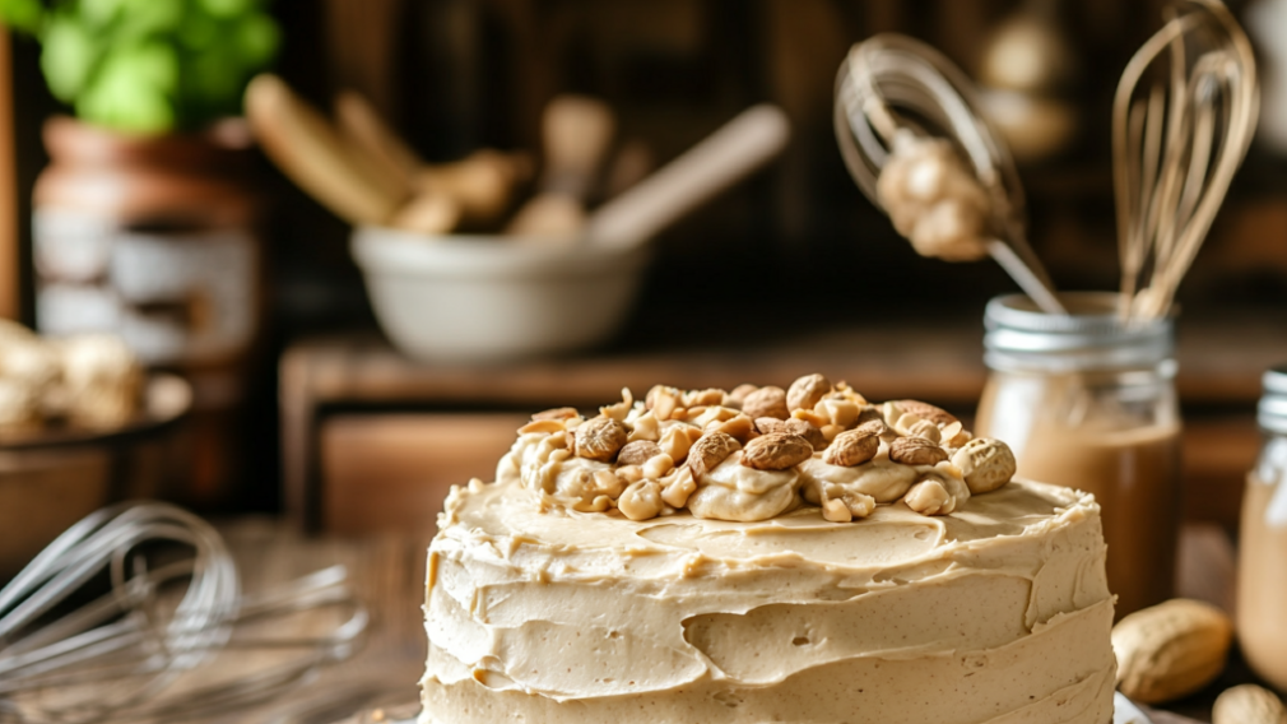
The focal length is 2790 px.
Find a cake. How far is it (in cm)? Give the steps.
Position in the image: (763, 639)
Opposite edges: (430, 629), (1113, 654)
Size in the image = sqrt((1113 - 430)**2 + (654 - 629)**2) = 683 px
Actual size ~ 15.6 cm
Distance from the camera = focal length * actual size / size in the image = 2790 * 15.6 / 683 = 63.7 cm
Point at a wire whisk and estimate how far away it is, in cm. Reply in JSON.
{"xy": [92, 650], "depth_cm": 81.2}
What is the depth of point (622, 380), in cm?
111.0
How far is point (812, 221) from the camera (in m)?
1.303
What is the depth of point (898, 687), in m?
0.629
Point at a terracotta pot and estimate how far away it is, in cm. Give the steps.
Position in the image: (159, 265)
Opposite edges: (106, 130), (237, 488)
Size in the image = sqrt((237 - 106)**2 + (488 - 130)**2) = 381 px
Actual size ~ 15.4 cm
Distance from the camera = focal length * actual size / size in the image = 2790 * 15.4 / 381 = 112.8 cm
